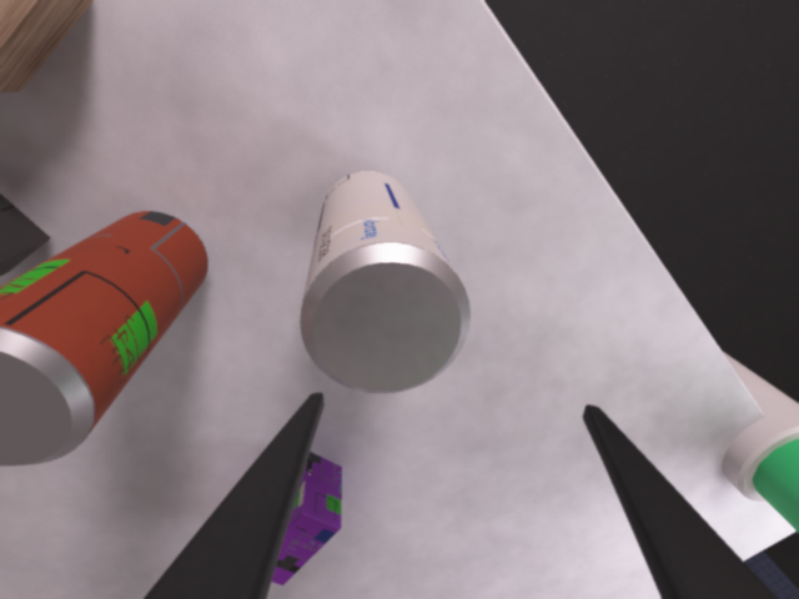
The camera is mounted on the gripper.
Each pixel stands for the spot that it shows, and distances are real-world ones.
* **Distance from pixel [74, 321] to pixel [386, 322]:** 10 cm
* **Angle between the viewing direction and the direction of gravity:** 27 degrees
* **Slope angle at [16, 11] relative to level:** 0 degrees
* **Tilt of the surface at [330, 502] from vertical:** 0 degrees
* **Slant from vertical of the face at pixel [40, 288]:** 0 degrees
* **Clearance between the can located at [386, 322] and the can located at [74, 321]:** 7 cm
